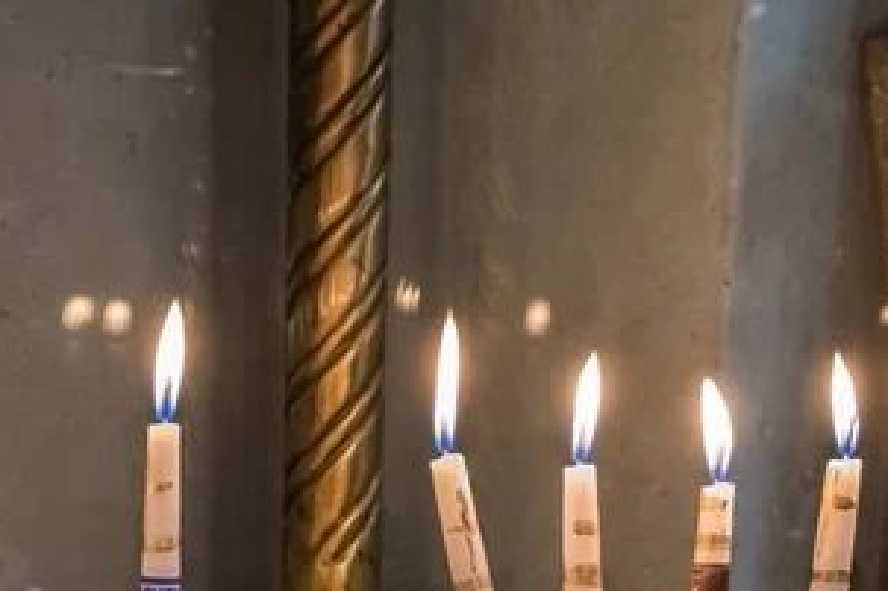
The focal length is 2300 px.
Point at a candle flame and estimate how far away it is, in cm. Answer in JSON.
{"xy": [445, 386], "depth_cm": 71.7}
